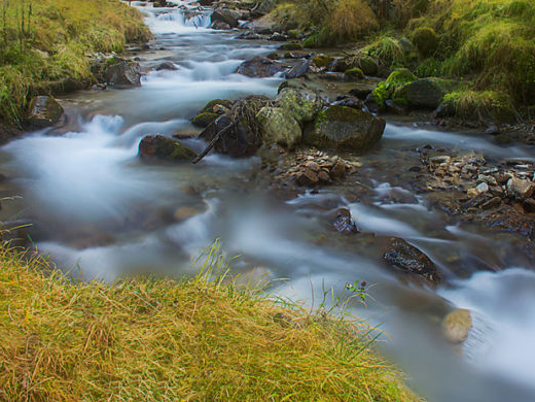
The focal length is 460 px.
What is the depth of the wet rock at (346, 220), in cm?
490.6
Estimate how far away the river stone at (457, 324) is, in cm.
356.4
